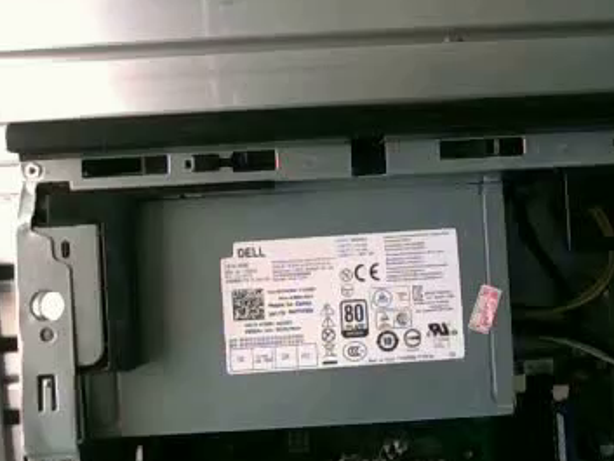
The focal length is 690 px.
> what's the real distance point 233,420 to point 211,423
Answer in cm.
0.7 cm
> what's the real distance point 503,404 to point 235,16
Answer in cm.
25.8 cm
> what's the real distance point 98,310 to point 25,380
Answer in cm.
3.0 cm
